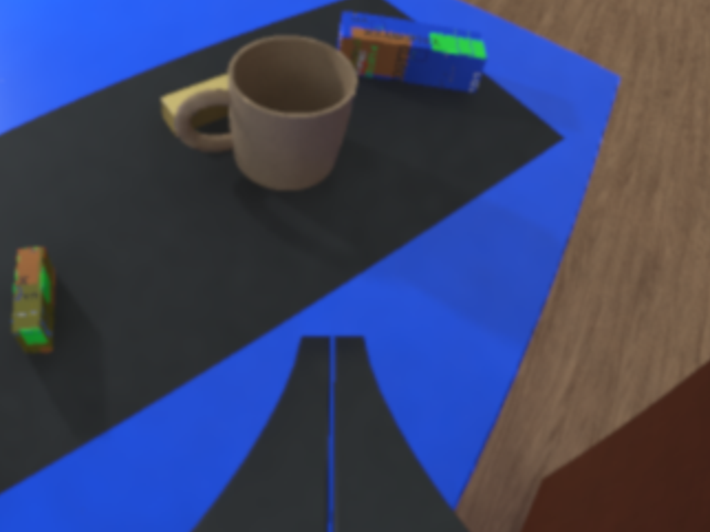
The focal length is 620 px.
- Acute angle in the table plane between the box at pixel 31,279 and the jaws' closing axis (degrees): 77
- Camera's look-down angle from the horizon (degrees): 55
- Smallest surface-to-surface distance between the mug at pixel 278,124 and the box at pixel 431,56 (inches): 2
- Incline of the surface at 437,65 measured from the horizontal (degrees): 90
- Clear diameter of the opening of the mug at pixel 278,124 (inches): 3
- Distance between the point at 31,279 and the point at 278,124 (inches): 6
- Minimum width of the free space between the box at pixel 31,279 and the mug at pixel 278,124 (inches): 4
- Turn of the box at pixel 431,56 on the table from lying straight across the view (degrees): 1
